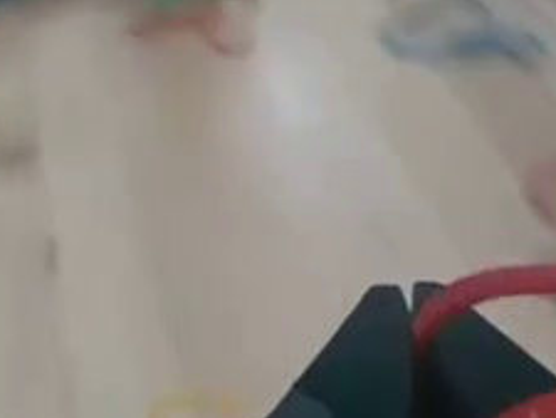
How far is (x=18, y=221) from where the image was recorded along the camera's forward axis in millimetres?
455

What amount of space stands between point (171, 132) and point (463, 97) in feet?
0.56

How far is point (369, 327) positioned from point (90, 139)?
42.4 cm

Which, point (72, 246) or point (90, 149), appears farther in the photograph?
point (90, 149)

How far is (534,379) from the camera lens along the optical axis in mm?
76

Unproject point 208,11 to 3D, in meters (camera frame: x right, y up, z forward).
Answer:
(-0.047, 0.138, 0.565)

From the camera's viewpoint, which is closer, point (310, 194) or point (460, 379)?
point (460, 379)

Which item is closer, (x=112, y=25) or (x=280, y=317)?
(x=280, y=317)

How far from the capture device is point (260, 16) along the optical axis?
21.62 inches

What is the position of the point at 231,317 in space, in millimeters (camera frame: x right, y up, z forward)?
(-21, -51, 383)

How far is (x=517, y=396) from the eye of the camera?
0.07 m

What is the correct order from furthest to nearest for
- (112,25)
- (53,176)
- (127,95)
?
(112,25)
(127,95)
(53,176)

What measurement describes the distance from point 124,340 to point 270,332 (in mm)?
70

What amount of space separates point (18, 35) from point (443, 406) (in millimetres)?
562

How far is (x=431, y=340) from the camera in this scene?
0.09 m

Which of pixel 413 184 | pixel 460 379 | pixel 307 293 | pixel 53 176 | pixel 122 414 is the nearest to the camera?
pixel 460 379

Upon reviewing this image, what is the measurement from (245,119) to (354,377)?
409 mm

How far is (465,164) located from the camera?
42.3cm

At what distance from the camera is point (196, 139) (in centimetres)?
47.4

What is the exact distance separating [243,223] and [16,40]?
26.4 centimetres

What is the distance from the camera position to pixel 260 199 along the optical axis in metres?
0.43

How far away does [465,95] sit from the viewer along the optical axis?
18.11 inches

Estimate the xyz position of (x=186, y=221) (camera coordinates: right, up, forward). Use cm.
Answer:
(-4.8, -0.7, 43.2)
